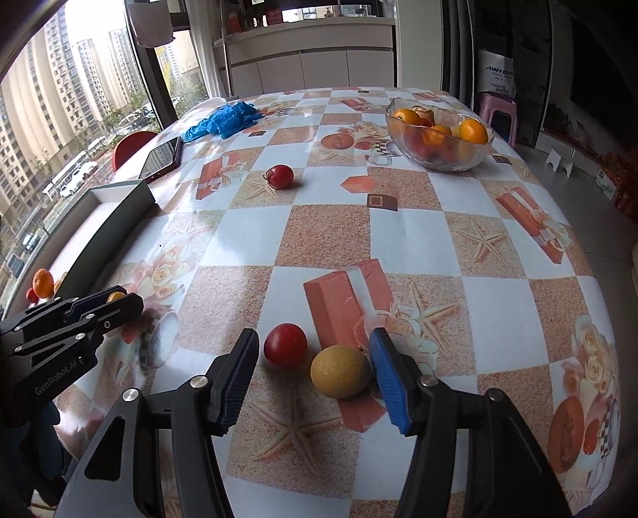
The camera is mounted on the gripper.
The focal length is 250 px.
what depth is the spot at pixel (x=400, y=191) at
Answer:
7.9 in
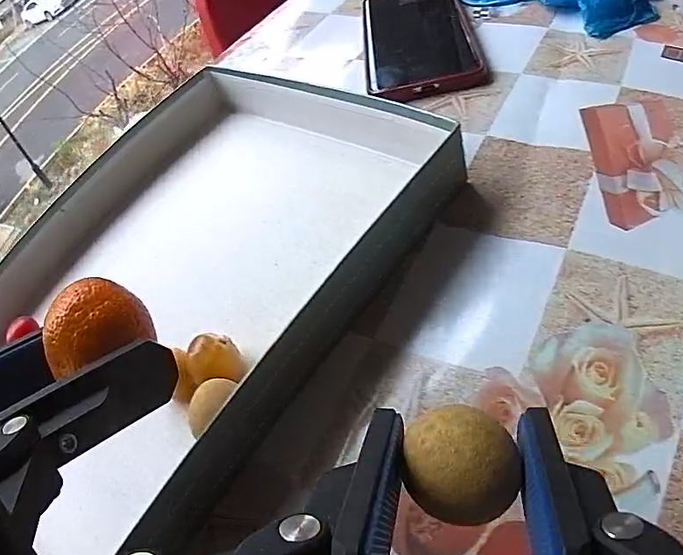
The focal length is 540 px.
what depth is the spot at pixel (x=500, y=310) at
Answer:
8.3 in
